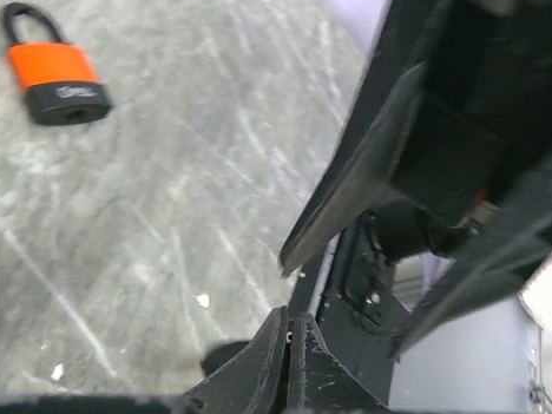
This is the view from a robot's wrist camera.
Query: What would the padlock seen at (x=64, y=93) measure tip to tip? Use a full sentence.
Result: The longest side of the padlock seen at (x=64, y=93) is approximately 7 cm.
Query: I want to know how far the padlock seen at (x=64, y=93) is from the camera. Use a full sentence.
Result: The depth at the padlock seen at (x=64, y=93) is 26 cm.
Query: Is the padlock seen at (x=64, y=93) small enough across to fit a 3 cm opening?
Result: no
